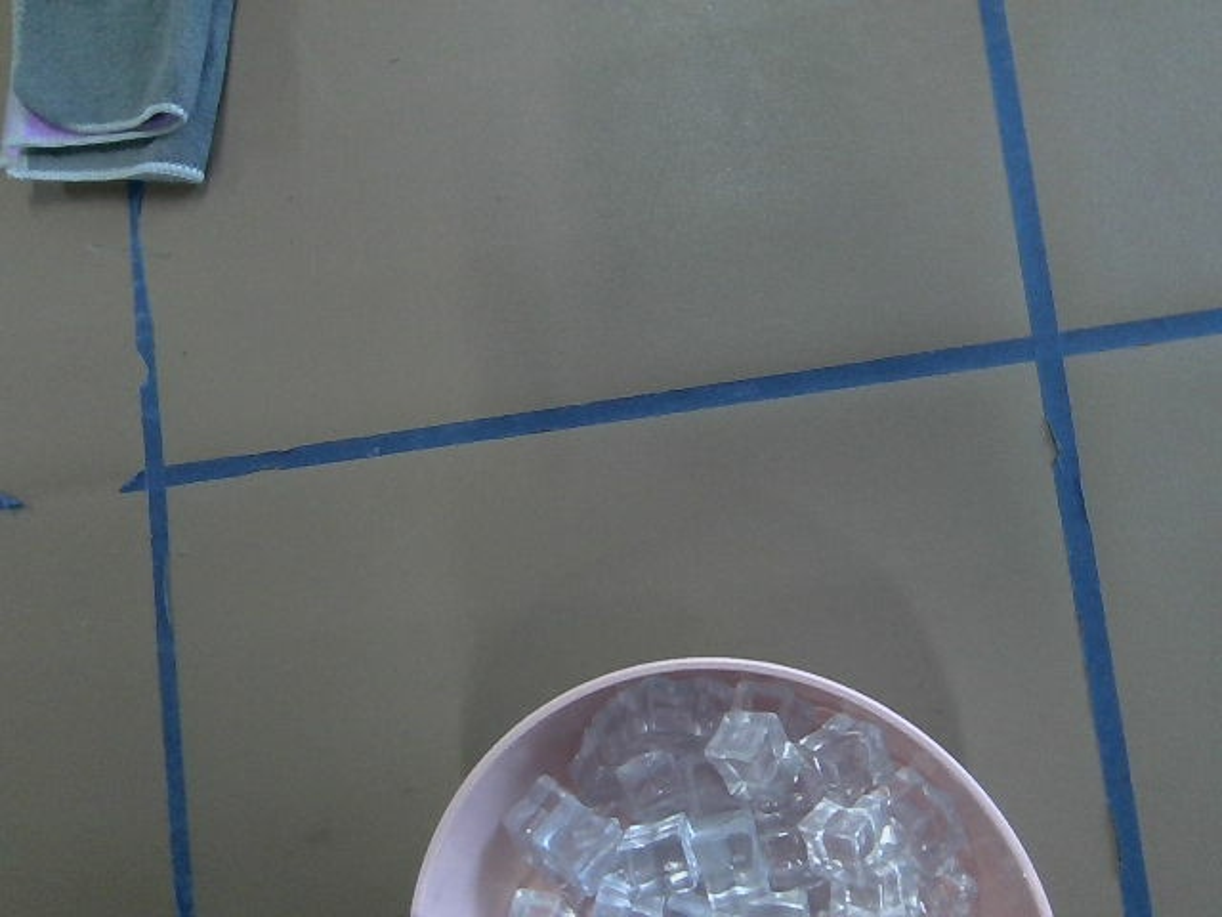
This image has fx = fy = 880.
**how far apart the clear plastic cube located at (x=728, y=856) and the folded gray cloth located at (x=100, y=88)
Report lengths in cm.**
45.1 cm

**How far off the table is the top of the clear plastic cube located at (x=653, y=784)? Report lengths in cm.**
It reaches 6.0 cm.

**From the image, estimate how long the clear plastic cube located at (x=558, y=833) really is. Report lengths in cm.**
Around 4.4 cm, longest side.

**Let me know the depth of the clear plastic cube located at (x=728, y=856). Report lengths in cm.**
It's roughly 30.5 cm from the lens.

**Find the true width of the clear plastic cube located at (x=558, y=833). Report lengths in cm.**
2.8 cm wide.

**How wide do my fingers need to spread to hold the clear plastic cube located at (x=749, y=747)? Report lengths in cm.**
Close to 2.4 cm.

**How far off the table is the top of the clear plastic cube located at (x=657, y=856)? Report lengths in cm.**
It reaches 6.5 cm.

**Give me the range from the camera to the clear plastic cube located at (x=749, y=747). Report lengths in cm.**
It's roughly 29.5 cm from the lens.

